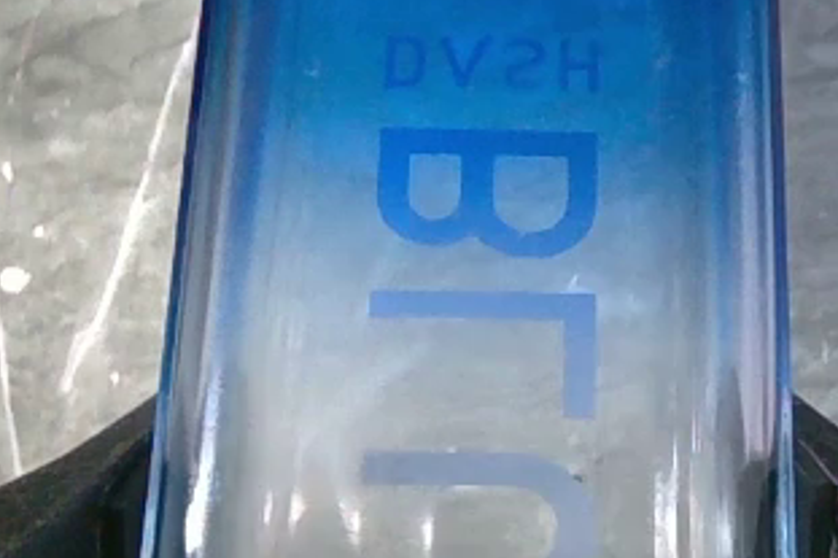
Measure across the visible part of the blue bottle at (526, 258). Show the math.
Physical size ≈ 5.7 cm
Edges: (179, 258), (780, 258)
Size in the image = 780 - 179 = 601 px
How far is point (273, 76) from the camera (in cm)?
11.4
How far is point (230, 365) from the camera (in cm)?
10.7
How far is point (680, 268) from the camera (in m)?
0.108
